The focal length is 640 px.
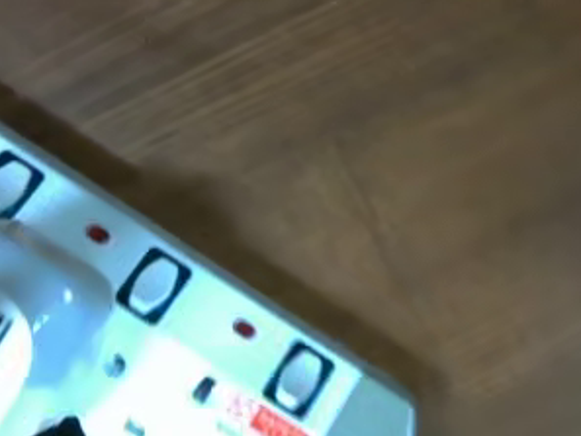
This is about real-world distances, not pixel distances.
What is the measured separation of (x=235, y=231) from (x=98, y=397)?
0.07 metres

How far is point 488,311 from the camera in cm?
21.7

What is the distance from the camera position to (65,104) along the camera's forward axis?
0.759 feet

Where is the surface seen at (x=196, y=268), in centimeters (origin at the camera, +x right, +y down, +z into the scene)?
(-2.9, 1.6, 20.9)

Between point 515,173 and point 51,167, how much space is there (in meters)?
0.15

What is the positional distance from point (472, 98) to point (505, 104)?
12 mm

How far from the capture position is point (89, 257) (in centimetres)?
20.7

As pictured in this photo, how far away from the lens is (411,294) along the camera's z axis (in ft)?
0.72

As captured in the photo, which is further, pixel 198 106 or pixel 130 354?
pixel 198 106

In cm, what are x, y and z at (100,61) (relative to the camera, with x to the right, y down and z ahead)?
(-6.3, -5.3, 22.9)

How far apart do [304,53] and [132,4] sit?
60 millimetres

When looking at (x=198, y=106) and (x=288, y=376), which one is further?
(x=198, y=106)

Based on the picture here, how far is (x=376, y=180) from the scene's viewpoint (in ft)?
0.72

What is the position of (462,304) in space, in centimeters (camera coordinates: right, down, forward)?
(6.1, 3.0, 21.8)

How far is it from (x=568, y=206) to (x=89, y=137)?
6.61 inches

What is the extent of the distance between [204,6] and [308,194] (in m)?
0.07

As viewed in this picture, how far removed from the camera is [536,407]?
217 mm

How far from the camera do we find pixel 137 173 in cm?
23.0

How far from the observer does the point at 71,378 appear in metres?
0.19

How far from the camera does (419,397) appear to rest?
222 mm
